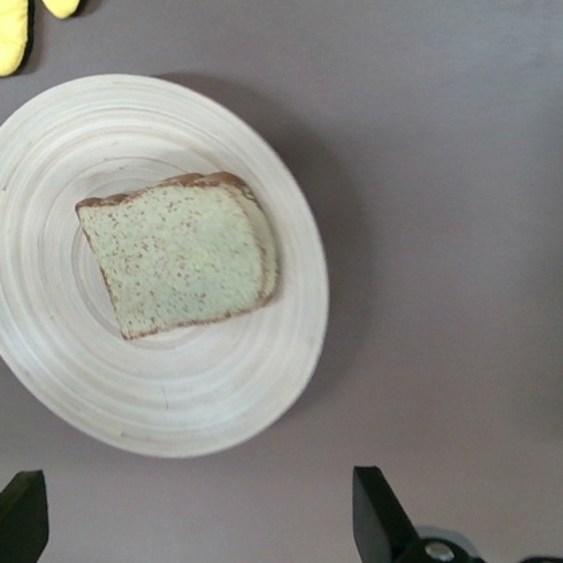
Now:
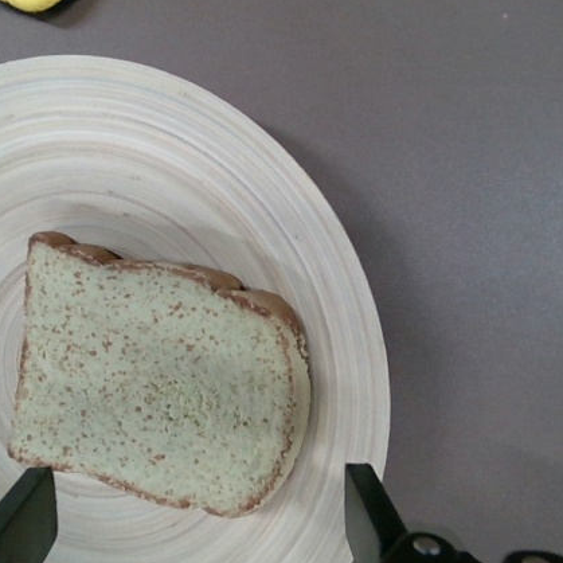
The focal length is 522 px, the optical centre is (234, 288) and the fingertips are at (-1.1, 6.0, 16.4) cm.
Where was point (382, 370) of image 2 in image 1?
[294, 186]
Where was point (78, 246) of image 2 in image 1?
[103, 199]
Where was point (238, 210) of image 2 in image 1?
[178, 133]
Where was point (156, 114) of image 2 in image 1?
[106, 101]
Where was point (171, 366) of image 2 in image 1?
[184, 240]
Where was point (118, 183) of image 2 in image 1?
[107, 151]
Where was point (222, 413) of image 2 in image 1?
[222, 253]
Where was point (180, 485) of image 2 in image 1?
[221, 306]
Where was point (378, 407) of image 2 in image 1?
[302, 207]
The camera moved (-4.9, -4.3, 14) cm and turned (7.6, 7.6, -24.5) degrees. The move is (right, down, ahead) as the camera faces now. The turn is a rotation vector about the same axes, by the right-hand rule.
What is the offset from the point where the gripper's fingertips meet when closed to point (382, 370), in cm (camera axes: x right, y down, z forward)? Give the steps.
Same point in image 1: (294, 186)
Lens distortion: small
Without the rotation = (294, 186) rotated by (-7.6, -7.6, 24.5) degrees = (248, 274)
Parallax in x = 248 − 382 = -134 px
Pixels from centre = 248 − 234 = 14 px
Depth = (focal length × move right − pixels from centre × move ahead) / parallax = (522 × (-4.9) − 14 × 14) / (-134) = (-2557.8 − 196) / (-134) = -2753.8 / (-134) = 20.6 cm
Right of the camera = (x − centre x) × depth / focal length = (382 − 234) × 20.6 / 522 = 5.8 cm
Down from the camera = (y − centre y) × depth / focal length = (370 − 288) × 20.6 / 522 = 3.2 cm
Offset = (right, down, depth) − fingertips = (5.8, 3.2, 20.6) − (-1.1, 6.0, 16.4) = (6.9, -2.8, 4.2) cm
Would closing now pinch that exact spot? no
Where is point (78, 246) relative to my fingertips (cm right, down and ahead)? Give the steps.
Same point in image 1: (103, 199)
Lens distortion: small
Without the rotation = (103, 199) rotated by (-7.6, -7.6, 24.5) degrees = (68, 204)
Parallax in y = 204 − 246 = -42 px
Pixels from centre = 204 − 288 = -84 px
Depth = (focal length × move down − pixels from centre × move ahead) / parallax = (522 × (-4.3) − (-84) × 14) / (-42) = (-2244.6 − (-1176)) / (-42) = -1068.6 / (-42) = 25.4 cm
Right of the camera = (x − centre x) × depth / focal length = (78 − 234) × 25.4 / 522 = -7.6 cm
Down from the camera = (y − centre y) × depth / focal length = (246 − 288) × 25.4 / 522 = -2.0 cm
Offset = (right, down, depth) − fingertips = (-7.6, -2.0, 25.4) − (-1.1, 6.0, 16.4) = (-6.5, -8.0, 9.0) cm
Would closing now pinch that exact spot? no
